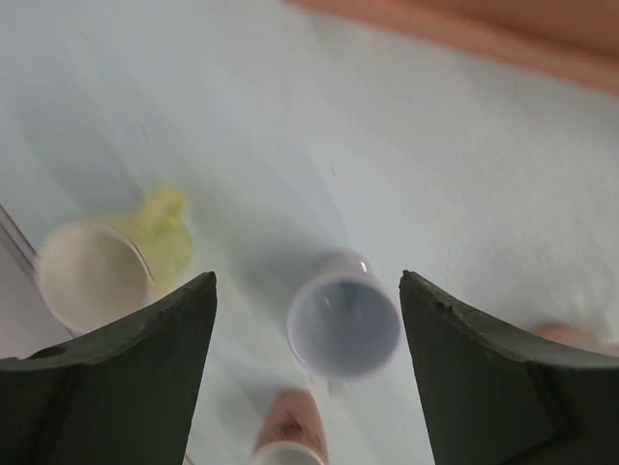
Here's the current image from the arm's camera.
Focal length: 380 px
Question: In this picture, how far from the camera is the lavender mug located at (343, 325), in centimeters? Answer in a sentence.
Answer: The camera is separated from the lavender mug located at (343, 325) by 33.7 centimeters.

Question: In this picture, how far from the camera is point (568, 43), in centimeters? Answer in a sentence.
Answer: The camera is separated from point (568, 43) by 30.1 centimeters.

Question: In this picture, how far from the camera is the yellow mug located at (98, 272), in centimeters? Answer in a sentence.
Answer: The camera is separated from the yellow mug located at (98, 272) by 27.8 centimeters.

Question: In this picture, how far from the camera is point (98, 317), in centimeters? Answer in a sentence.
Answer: The camera is separated from point (98, 317) by 27.1 centimeters.

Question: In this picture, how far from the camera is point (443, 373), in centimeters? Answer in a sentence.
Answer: The camera is separated from point (443, 373) by 10.0 centimeters.

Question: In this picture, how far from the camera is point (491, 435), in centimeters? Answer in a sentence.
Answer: The camera is separated from point (491, 435) by 7.4 centimeters.

